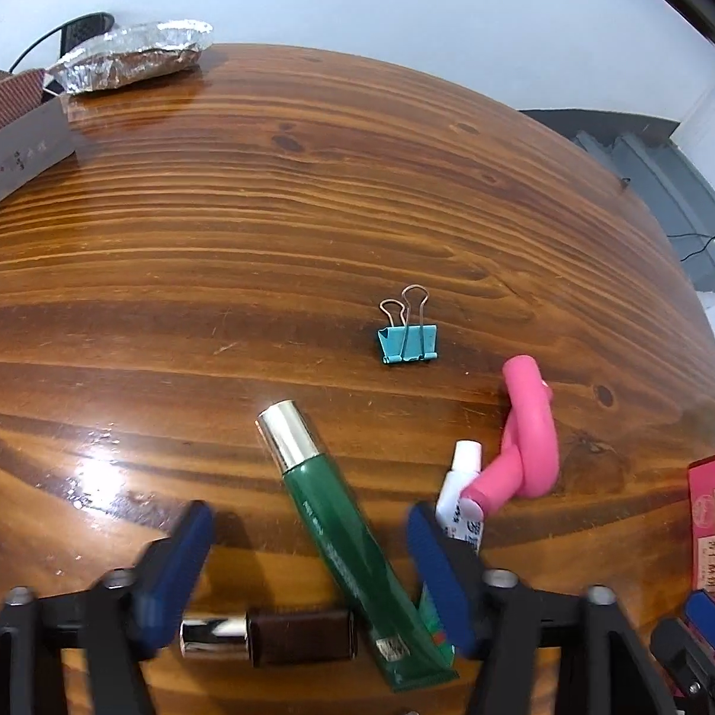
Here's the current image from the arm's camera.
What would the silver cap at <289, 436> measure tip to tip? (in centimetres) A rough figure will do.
2 cm
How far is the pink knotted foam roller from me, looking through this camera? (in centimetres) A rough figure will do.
12 cm
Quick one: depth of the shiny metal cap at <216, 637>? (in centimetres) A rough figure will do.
10 cm
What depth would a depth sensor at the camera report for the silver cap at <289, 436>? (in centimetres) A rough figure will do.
13 cm
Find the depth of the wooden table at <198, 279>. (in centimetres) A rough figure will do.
16 cm
